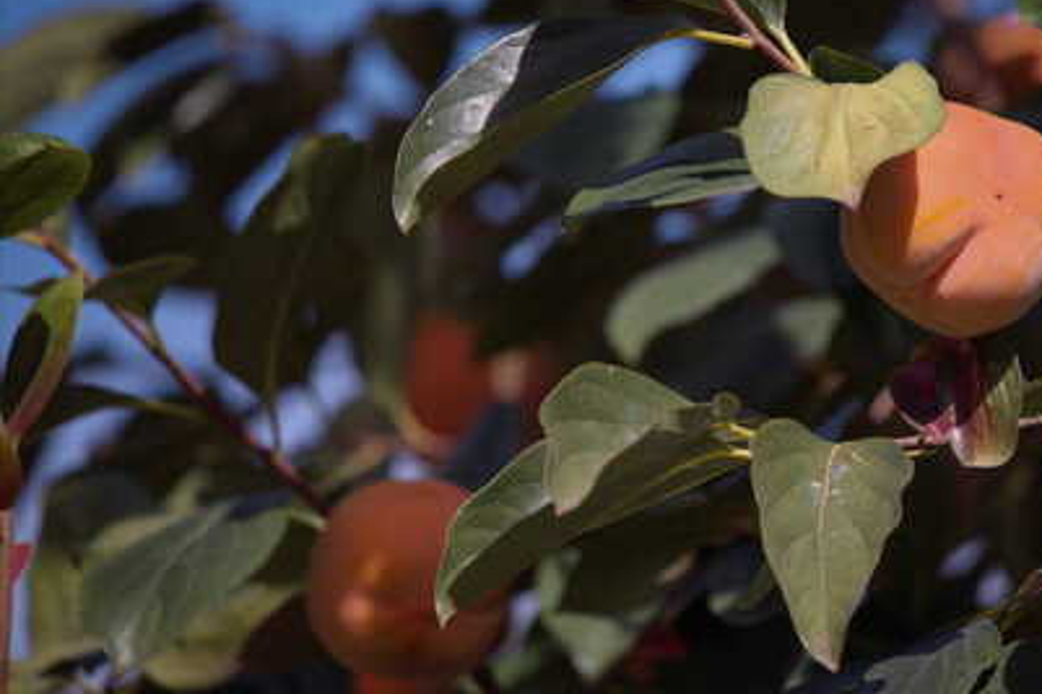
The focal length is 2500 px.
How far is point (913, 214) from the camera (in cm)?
73.4
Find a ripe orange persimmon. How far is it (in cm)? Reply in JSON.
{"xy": [965, 224], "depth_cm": 73.7}
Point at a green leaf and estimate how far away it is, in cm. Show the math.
Position in the image: (544, 531)
Opposite edges: (440, 565), (721, 443)
Span in pixels = √((721 − 440)² + (565 − 443)²) = 306 px
Actual span ≈ 9.3 cm
Depth = focal length × actual span ÷ span in pixels = 2500 × 9.3 ÷ 306 = 76.0 cm
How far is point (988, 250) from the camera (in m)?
0.75
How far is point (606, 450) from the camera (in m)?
0.71
